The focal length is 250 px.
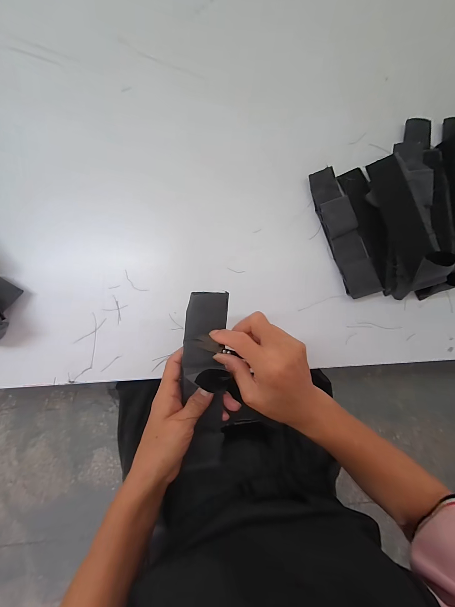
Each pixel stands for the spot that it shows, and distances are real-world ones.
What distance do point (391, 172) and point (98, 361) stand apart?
1.652 ft

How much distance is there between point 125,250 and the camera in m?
0.37

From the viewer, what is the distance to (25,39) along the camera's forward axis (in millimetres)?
362

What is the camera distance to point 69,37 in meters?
0.37

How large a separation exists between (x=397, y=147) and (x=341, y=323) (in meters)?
0.28

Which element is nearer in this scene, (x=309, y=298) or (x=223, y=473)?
(x=223, y=473)

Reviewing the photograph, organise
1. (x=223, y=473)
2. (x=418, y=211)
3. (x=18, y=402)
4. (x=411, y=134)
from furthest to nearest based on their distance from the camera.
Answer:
(x=18, y=402)
(x=411, y=134)
(x=418, y=211)
(x=223, y=473)

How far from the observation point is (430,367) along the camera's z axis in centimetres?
112.7

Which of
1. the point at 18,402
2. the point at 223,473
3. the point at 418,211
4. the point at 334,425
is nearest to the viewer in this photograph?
the point at 334,425

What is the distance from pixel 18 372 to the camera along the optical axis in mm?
353

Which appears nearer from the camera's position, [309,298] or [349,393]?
[309,298]

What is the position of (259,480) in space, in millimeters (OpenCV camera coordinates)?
(39, 213, 306)

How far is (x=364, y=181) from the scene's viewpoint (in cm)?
38.5

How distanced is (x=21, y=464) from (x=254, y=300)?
1400mm

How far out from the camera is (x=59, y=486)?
1125 mm

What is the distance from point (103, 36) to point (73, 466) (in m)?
1.46

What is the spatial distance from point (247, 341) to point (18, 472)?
1.48 metres

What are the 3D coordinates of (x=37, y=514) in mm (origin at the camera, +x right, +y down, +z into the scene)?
(-850, 943, 1133)

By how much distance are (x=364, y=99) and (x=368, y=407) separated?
1.18 m

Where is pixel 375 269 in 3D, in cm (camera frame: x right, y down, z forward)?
(22.1, -5.0, 37.8)

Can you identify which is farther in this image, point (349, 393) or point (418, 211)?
point (349, 393)

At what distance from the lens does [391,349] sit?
1.300 feet

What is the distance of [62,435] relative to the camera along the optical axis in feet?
3.68
